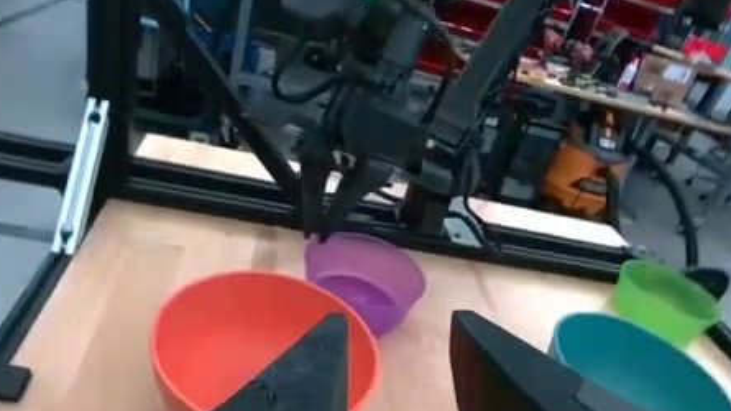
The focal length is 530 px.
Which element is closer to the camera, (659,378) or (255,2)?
(659,378)

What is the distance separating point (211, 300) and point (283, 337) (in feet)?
0.208

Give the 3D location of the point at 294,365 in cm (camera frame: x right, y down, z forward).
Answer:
(-1.1, 2.4, 7.7)

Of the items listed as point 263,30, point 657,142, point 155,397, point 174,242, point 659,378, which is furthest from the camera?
point 657,142

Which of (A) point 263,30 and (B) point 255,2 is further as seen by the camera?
(A) point 263,30

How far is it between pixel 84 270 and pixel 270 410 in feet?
1.487

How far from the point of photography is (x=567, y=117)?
3233mm

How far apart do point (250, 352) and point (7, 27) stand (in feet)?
12.957

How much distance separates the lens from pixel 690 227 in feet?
10.212

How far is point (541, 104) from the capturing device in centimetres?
314.2

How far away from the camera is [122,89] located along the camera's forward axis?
0.510m

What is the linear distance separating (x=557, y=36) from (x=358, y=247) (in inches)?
124.44

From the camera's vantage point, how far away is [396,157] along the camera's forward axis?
0.431 meters

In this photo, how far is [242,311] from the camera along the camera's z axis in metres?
0.393

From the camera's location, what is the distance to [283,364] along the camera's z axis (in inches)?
3.07

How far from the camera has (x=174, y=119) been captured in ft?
8.723

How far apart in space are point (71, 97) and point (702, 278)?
287.1 centimetres

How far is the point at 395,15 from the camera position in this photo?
40.4 centimetres

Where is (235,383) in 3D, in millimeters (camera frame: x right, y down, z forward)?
(-93, 128, 370)

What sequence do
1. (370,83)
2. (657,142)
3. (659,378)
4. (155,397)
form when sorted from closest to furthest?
(155,397), (370,83), (659,378), (657,142)

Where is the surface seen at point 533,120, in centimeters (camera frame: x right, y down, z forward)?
(92.1, -46.2, 301.5)

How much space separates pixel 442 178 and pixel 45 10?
14.107 feet

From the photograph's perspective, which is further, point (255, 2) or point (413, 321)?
point (255, 2)
